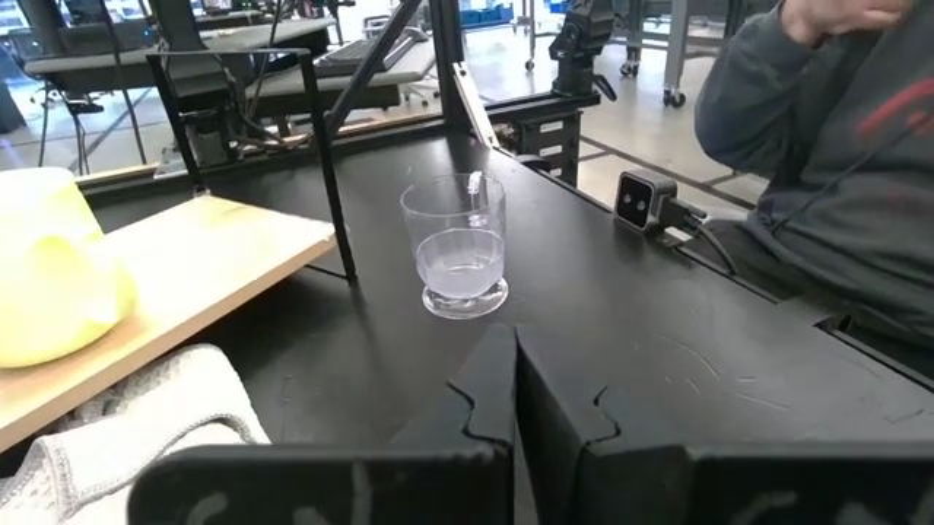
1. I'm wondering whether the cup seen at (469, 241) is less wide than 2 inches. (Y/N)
N.
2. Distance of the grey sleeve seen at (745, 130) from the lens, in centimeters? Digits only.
57
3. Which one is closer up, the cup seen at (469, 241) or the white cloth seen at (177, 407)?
white cloth
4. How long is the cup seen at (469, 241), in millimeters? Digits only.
109
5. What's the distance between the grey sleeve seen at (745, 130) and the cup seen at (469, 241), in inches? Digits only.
17
